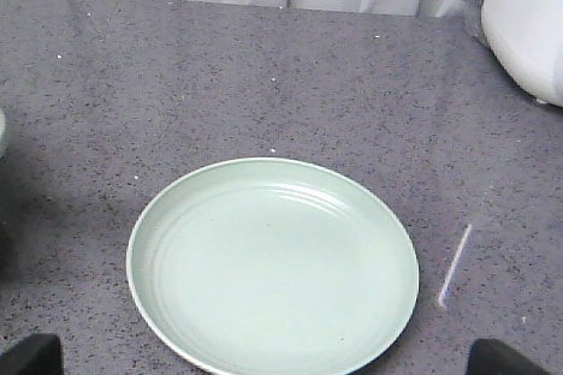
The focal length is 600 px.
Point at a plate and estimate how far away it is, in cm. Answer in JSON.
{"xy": [273, 271], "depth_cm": 42.2}
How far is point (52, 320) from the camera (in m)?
0.39
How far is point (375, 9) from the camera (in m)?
0.70
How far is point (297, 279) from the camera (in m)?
0.42
